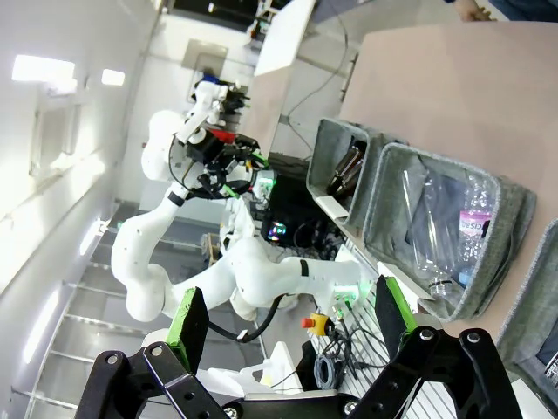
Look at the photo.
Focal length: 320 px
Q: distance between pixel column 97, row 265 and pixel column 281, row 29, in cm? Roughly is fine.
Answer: 359
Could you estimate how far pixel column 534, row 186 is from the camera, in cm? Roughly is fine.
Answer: 36
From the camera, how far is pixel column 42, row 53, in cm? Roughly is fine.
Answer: 175
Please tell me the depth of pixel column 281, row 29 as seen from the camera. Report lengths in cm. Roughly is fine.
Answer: 208
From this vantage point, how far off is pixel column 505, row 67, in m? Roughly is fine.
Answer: 0.42
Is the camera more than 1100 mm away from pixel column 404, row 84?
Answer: no
